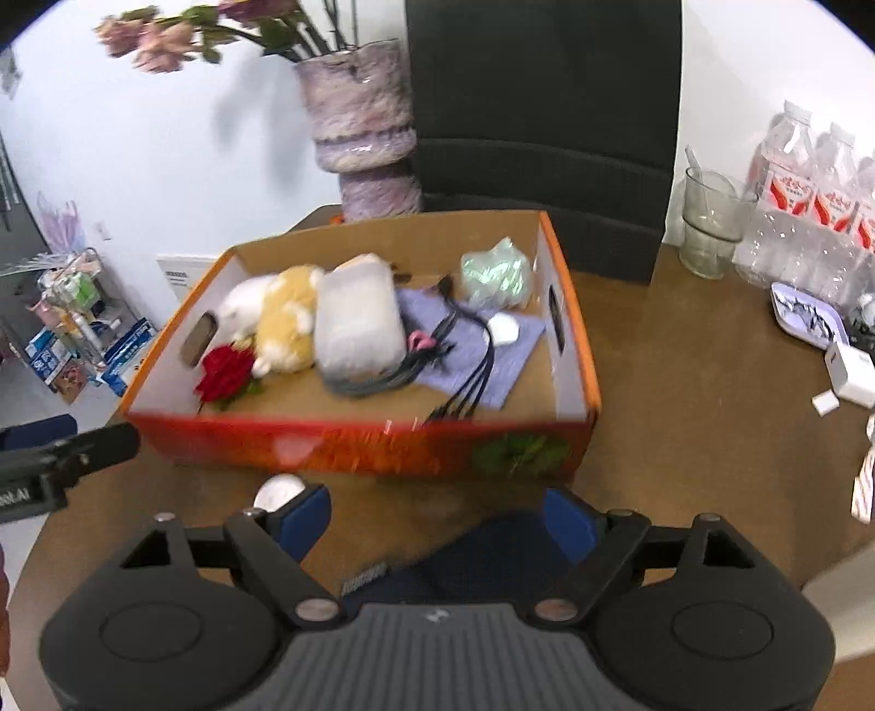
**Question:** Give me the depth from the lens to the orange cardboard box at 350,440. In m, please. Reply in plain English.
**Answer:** In camera coordinates, the orange cardboard box at 350,440 has a depth of 0.215 meters.

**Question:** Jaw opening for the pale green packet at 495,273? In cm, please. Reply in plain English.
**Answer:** The real-world width of the pale green packet at 495,273 is close to 5.9 centimeters.

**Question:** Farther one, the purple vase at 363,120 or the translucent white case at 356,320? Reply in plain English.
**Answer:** Comparing the purple vase at 363,120 with the translucent white case at 356,320, the object at greater depth is the purple vase.

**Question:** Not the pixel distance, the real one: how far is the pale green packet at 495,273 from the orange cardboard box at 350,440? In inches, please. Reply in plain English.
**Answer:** The real-world distance between the pale green packet at 495,273 and the orange cardboard box at 350,440 is approximately 6.9 inches.

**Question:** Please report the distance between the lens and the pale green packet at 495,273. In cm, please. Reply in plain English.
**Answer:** Relative to the camera, the pale green packet at 495,273 sits at a depth of 30.5 centimeters.

